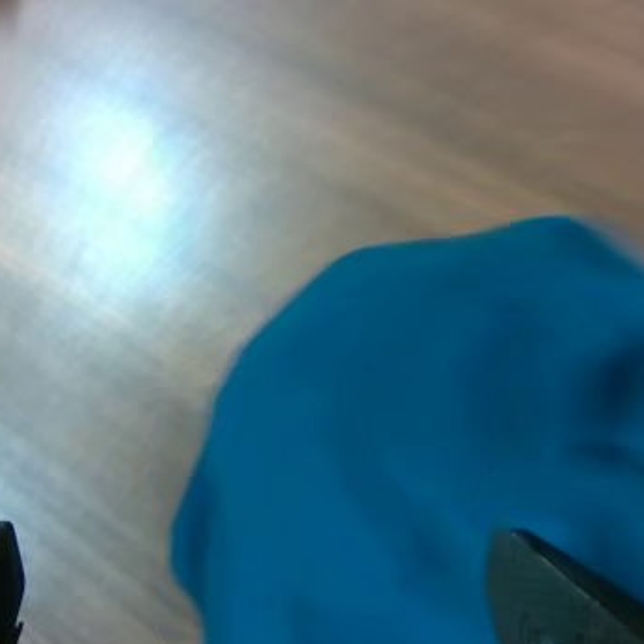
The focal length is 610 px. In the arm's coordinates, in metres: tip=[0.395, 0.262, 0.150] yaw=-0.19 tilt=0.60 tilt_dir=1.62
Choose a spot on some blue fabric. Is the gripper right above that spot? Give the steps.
Blue fabric: pixel (484, 388)
Going straight down, the gripper lands at: (329, 475)
Offset right in the picture ≈ 0.063 m
Offset up in the picture ≈ 0.037 m
Picture right, in the arm's axes = (cos(yaw), sin(yaw)) = (cos(-0.19), sin(-0.19)) = (0.982, -0.189)
Picture up, in the arm's axes = (-sin(yaw), cos(yaw)) = (0.189, 0.982)
Move = offset right · picture right + offset up · picture up = 0.063 · (0.982, -0.189) + 0.037 · (0.189, 0.982) = (0.069, 0.024) m
New position = tip + move = (0.395, 0.262) + (0.069, 0.024) = (0.464, 0.286) m
Length of the move = √(0.069² + 0.024²) = 0.073 m
Lined up (within 0.02 m)? 0.073 ≥ 0.02, so no
